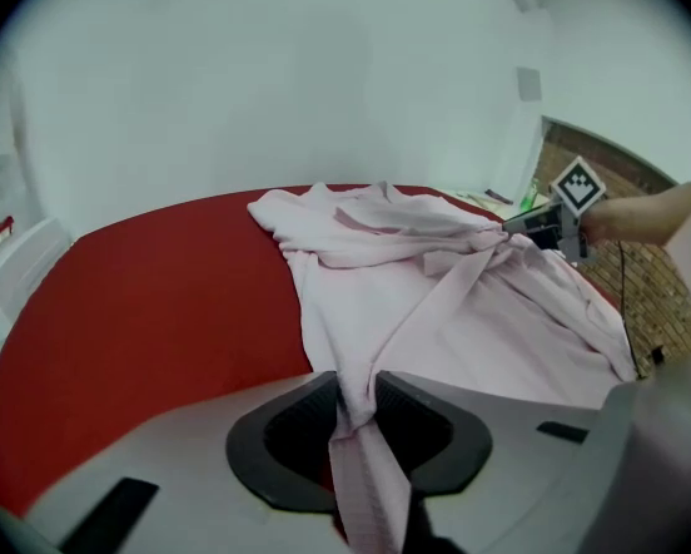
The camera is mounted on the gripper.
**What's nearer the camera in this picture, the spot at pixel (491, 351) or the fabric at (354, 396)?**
The fabric at (354, 396).

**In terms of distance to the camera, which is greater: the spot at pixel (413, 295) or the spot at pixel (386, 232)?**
The spot at pixel (386, 232).

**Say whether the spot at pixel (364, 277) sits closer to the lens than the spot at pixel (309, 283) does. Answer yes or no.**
No.

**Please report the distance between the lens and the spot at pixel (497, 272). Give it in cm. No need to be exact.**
22 centimeters.

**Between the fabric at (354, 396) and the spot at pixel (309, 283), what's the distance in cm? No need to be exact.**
10 centimeters.

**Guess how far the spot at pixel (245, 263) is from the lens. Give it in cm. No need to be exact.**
20 centimeters.

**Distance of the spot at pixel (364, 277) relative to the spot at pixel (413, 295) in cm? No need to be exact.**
5 centimeters.

